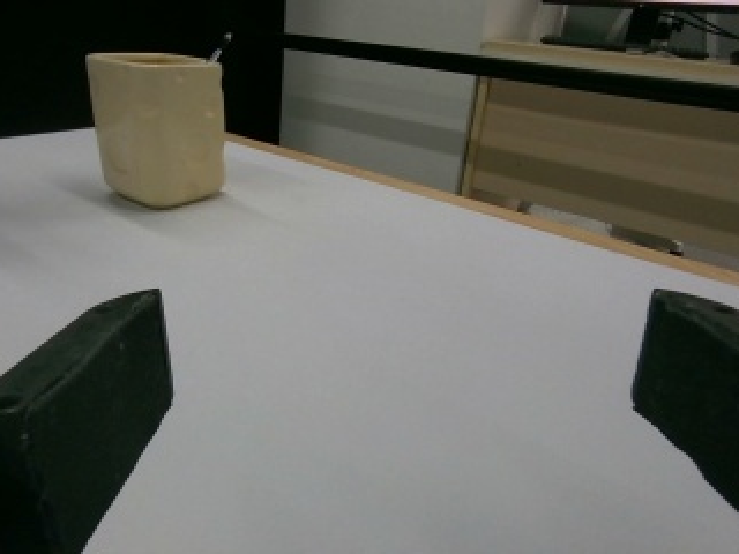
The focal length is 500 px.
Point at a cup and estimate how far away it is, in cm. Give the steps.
Location: (155, 91)
Endpoints: (95, 130), (222, 130)
Apparent size = 222 − 95 = 127 px
Physical size ≈ 9.8 cm
Distance = focal length × physical size ÷ apparent size = 500 × 9.8 ÷ 127 = 38.6 cm
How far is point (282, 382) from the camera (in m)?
0.229
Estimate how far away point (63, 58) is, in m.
1.099
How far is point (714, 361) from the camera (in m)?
0.081
